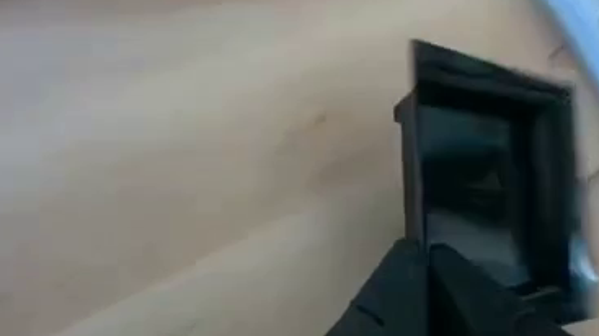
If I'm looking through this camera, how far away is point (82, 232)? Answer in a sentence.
Point (82, 232) appears at a camera distance of 4.6 inches.
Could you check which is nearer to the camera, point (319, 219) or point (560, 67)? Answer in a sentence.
Between point (560, 67) and point (319, 219), the nearer to the camera turns out to be point (319, 219).
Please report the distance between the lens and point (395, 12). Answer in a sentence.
The picture puts point (395, 12) at a depth of 6.0 inches.
